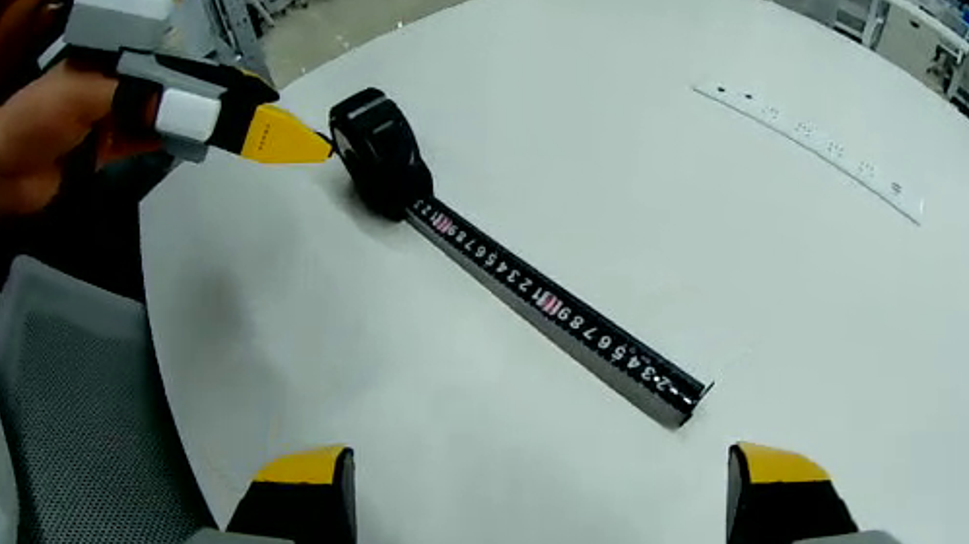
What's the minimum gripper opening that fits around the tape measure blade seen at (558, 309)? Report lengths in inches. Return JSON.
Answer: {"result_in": 1.1}
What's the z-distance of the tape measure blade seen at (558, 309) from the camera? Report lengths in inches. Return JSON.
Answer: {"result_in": 9.2}
